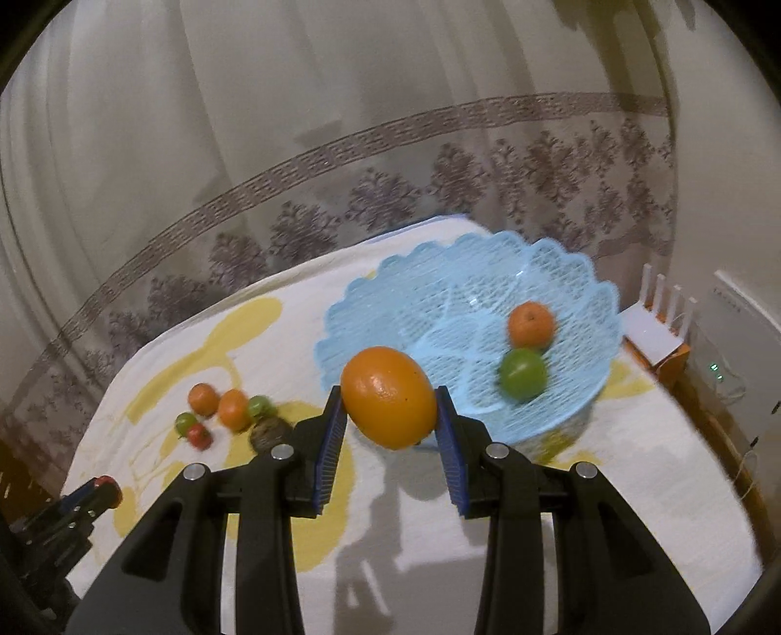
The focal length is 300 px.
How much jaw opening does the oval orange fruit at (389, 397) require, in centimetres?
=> 3.3 centimetres, roughly.
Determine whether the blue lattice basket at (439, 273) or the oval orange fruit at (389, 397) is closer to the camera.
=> I'd say the oval orange fruit.
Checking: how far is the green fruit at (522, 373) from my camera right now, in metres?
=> That's 0.170 metres.
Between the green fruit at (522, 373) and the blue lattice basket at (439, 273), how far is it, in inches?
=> 5.6 inches or so.
